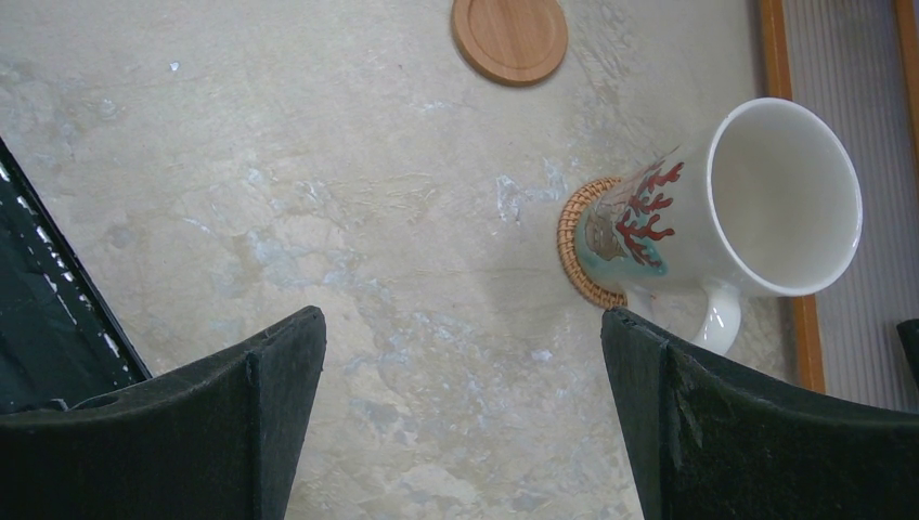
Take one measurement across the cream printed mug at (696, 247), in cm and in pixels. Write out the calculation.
Real size ≈ 16.7 cm
Endpoints: (590, 302), (853, 167)
Apparent size = √((853 − 590)² + (302 − 167)²) = 296 px
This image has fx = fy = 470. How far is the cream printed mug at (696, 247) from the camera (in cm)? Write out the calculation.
Depth = focal length × real size ÷ apparent size = 470 × 16.7 ÷ 296 = 26.5 cm
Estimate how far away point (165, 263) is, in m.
0.271
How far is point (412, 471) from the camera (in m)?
0.294
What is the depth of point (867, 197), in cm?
42.6
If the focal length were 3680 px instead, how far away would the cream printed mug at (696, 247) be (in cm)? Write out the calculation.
Depth = focal length × real size ÷ apparent size = 3680 × 16.7 ÷ 296 = 207.6 cm
